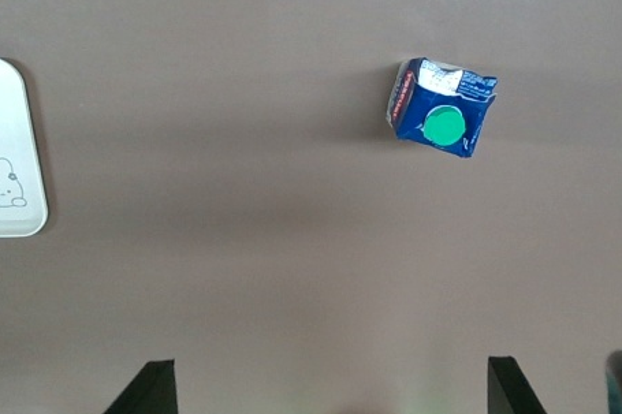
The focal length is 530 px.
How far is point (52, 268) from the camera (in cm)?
68.1
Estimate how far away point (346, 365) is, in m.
0.711
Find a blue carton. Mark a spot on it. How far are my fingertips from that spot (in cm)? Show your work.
Where the fingertips would meet: pixel (332, 366), depth ≈ 16.4 cm
Blue carton: pixel (440, 100), depth ≈ 41.8 cm
Forward = object depth − fingertip depth = 41.8 − 16.4 = 25.4 cm
Right of the fingertips ≈ 6.9 cm
Down from the fingertips ≈ -11.8 cm
Distance = √(forward² + right² + down²) = √(25.4² + 6.9² + (-11.8)²) = 28.8 cm
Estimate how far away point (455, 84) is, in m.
0.415
